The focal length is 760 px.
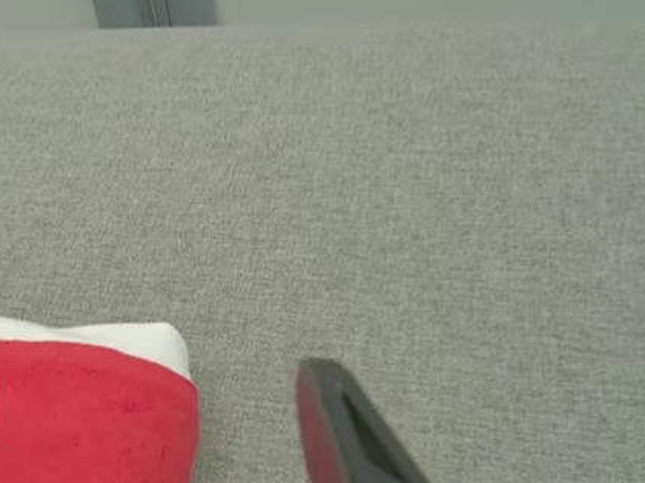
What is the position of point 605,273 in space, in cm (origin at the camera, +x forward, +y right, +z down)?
(24.1, 7.7, 1.0)

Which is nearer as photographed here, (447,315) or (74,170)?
(447,315)

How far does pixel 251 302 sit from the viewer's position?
23.2 centimetres

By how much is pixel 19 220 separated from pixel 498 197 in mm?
158

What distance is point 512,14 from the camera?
66.8 cm

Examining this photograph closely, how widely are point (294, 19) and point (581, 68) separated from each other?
40.9cm

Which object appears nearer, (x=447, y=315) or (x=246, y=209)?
(x=447, y=315)

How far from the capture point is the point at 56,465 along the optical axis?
0.154 metres

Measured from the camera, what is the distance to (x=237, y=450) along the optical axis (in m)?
0.200

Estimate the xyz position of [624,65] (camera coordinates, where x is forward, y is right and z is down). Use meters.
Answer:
(0.312, 0.103, -0.061)

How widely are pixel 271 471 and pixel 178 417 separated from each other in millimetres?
34

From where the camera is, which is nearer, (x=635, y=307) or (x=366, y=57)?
(x=635, y=307)

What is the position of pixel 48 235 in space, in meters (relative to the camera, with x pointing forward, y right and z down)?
(0.251, -0.092, -0.003)

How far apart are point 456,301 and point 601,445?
0.053 metres

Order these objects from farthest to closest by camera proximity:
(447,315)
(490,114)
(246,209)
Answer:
1. (490,114)
2. (246,209)
3. (447,315)

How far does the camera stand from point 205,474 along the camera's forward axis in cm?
19.5

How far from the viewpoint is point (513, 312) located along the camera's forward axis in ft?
0.759

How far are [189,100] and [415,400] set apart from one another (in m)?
0.156

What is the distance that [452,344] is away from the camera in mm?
223

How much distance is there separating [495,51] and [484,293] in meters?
0.124

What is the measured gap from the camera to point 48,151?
282 mm

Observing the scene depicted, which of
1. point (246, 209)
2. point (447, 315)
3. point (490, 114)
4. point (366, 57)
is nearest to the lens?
point (447, 315)

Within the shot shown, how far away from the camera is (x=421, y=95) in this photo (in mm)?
304
